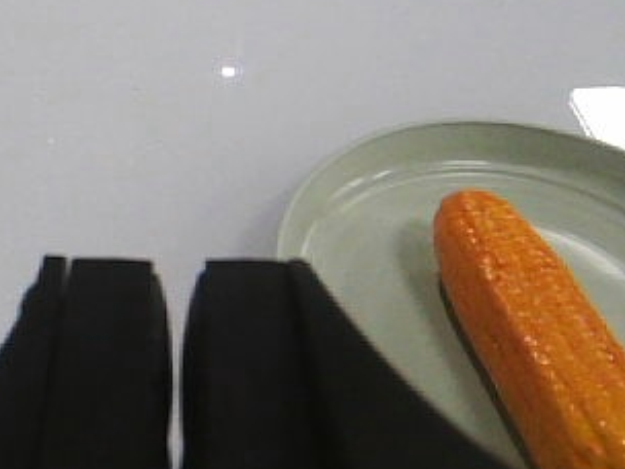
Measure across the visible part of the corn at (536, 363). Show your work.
Real span ≈ 4.2 cm
Edges: (495, 388), (603, 323)
Span in the image = √((603 − 495)² + (388 − 323)²) = 126 px
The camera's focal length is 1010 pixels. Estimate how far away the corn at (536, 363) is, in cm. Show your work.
Distance from the camera = focal length × real span ÷ span in the image = 1010 × 4.2 ÷ 126 = 33.7 cm
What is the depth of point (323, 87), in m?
0.525
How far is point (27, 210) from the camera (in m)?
0.448
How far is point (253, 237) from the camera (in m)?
0.434
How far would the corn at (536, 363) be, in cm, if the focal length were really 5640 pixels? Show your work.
Distance from the camera = focal length × real span ÷ span in the image = 5640 × 4.2 ÷ 126 = 188.0 cm
